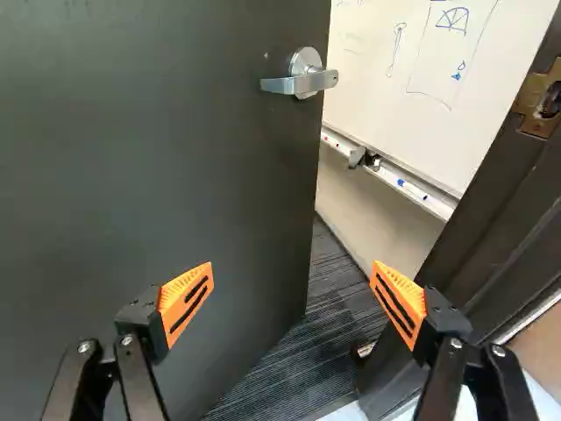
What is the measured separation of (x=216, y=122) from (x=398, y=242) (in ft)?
3.389

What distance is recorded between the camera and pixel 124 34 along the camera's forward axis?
21.3 centimetres

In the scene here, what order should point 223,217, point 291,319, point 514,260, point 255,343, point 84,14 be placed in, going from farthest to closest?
point 291,319 → point 255,343 → point 223,217 → point 514,260 → point 84,14

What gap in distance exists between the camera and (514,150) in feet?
0.755

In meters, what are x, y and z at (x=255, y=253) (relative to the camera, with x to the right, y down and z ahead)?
(-0.085, 0.088, 0.553)

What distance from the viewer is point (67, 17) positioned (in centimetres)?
17.9

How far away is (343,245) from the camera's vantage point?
4.707 ft

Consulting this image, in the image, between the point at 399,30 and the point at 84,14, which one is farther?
the point at 399,30

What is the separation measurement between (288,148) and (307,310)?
2.977ft

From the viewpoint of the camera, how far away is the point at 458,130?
55.7 centimetres

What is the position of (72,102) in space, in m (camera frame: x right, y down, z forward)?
(-0.220, -0.120, 0.207)

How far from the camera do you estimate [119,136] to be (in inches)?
9.83

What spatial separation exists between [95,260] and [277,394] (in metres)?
0.879

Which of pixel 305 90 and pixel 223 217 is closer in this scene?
pixel 305 90

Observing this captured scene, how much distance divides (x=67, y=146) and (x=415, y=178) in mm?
843

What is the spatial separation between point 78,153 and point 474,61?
0.789m

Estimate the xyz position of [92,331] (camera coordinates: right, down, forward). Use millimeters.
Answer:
(-311, 179, 326)

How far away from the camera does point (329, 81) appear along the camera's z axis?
0.365 meters

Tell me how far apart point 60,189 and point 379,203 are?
1168 millimetres

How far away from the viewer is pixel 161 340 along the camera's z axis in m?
0.117

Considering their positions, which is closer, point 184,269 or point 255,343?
point 184,269

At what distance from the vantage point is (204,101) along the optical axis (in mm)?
303

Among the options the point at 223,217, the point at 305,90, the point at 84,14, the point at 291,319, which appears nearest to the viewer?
the point at 84,14
